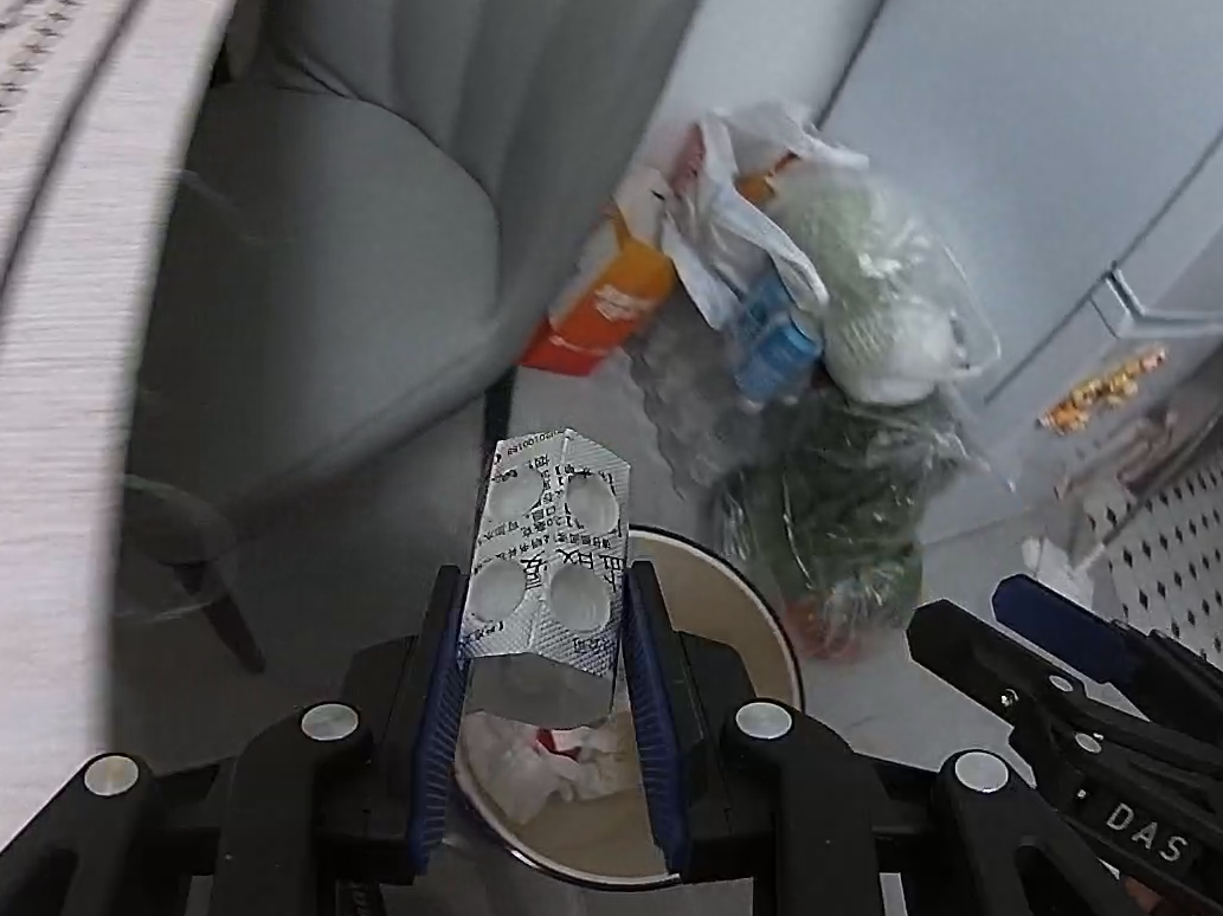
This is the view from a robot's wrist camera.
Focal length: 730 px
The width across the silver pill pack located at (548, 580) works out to 24 mm.
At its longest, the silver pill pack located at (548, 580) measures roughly 51 mm.
